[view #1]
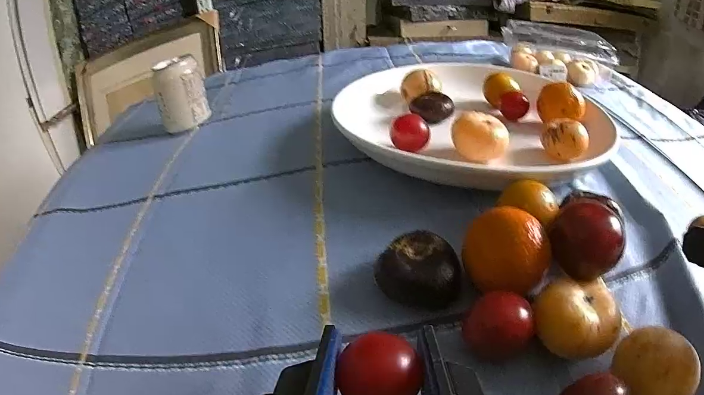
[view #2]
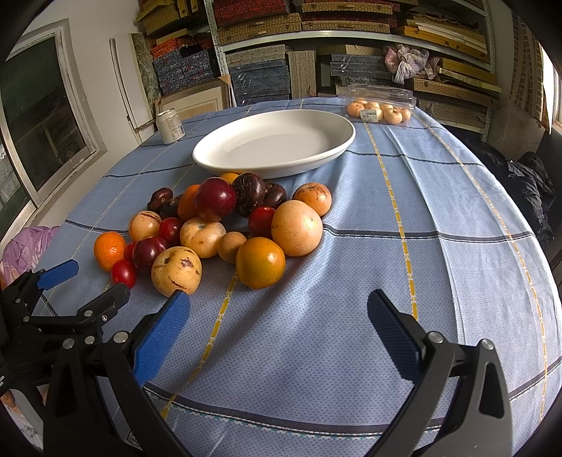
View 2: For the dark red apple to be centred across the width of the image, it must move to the right.
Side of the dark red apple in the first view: right.
